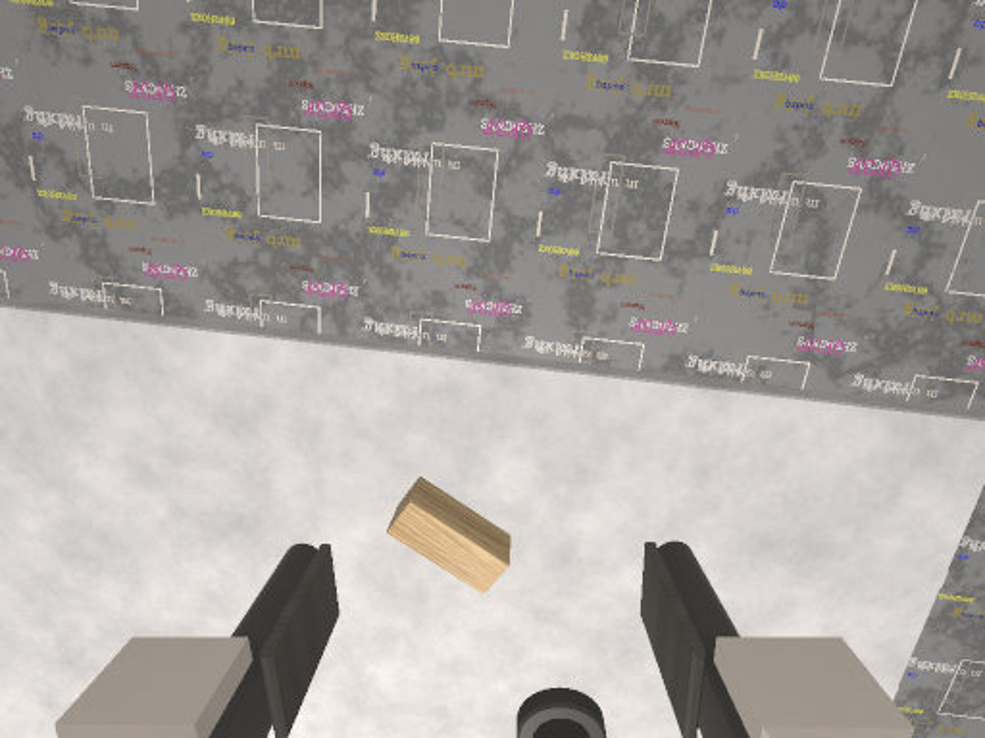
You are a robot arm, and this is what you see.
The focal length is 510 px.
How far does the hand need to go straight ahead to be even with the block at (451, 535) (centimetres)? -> 27.6 cm
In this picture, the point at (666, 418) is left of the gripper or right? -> right
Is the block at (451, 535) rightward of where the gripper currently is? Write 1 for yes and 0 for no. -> 0
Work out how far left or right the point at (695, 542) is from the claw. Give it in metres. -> 0.177 m to the right
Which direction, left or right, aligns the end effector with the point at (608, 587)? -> right
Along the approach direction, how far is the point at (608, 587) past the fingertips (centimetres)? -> 31.5 cm
